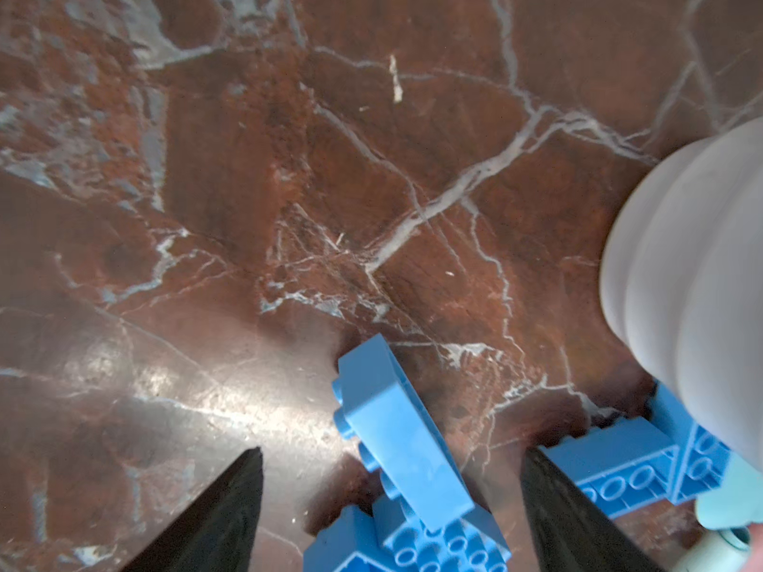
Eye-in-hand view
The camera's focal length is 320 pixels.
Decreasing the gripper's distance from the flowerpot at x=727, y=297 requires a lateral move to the right.
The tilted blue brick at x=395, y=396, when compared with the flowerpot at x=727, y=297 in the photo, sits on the left.
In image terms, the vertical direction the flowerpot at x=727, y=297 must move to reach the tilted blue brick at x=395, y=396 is down.
